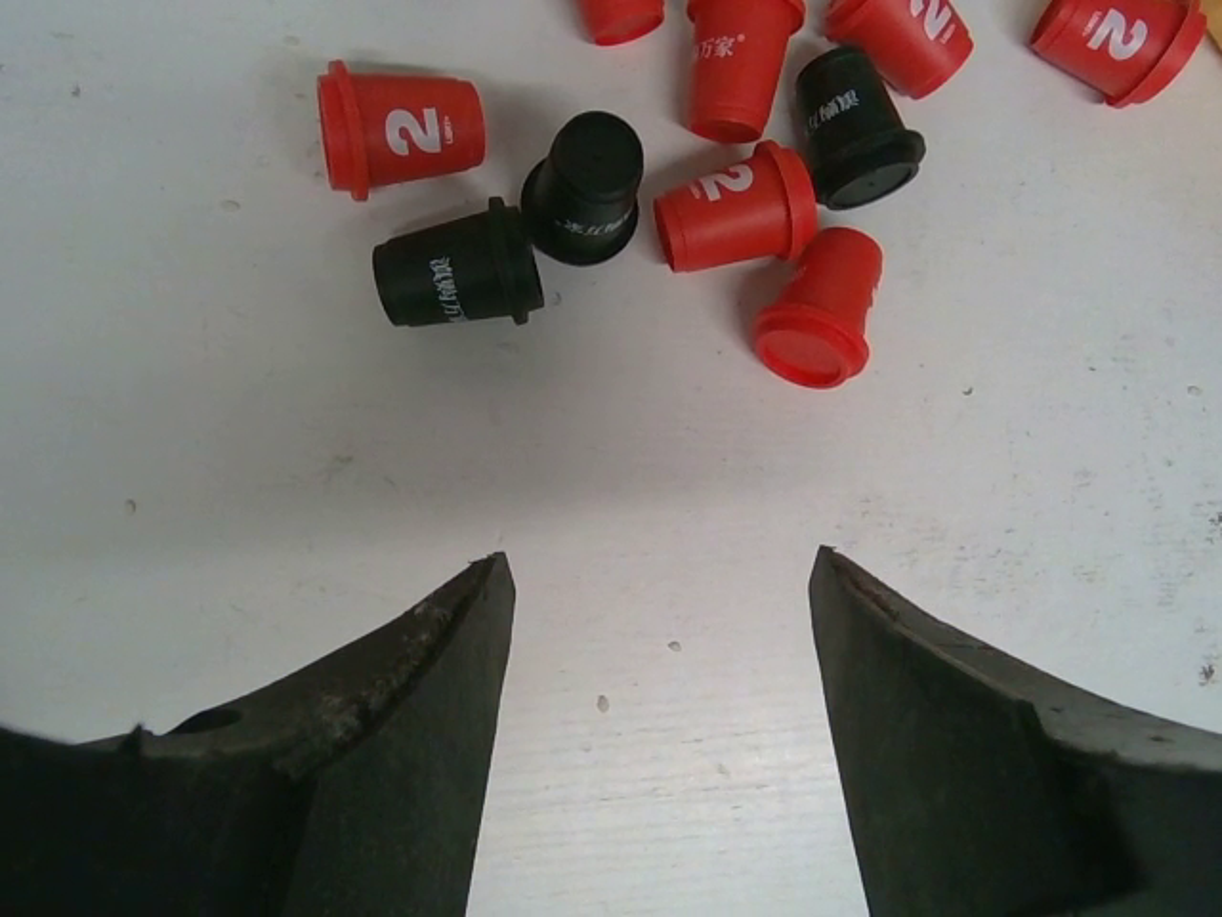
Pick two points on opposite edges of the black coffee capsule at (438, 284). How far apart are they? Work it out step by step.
Actual size ≈ 4.4 cm
Endpoints: (382, 304), (531, 252)
Apparent size = √((531 − 382)² + (304 − 252)²) = 158 px
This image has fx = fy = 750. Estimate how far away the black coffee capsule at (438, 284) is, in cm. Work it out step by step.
Depth = focal length × actual size ÷ apparent size = 750 × 4.4 ÷ 158 = 20.9 cm
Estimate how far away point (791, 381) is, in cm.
24.5
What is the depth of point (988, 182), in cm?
26.5
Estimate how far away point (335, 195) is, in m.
0.226
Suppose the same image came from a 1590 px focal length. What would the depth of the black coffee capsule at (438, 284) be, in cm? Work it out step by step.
Depth = focal length × actual size ÷ apparent size = 1590 × 4.4 ÷ 158 = 44.3 cm
